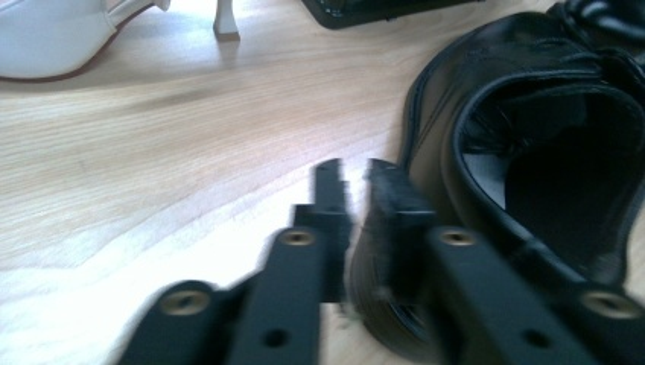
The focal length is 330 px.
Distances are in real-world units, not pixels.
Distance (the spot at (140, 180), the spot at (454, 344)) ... 0.17 m
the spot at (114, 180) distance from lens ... 0.17 m
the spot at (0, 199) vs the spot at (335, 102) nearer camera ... The spot at (0, 199)
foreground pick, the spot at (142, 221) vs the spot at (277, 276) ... The spot at (277, 276)
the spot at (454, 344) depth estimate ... 0.06 m
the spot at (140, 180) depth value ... 0.17 m
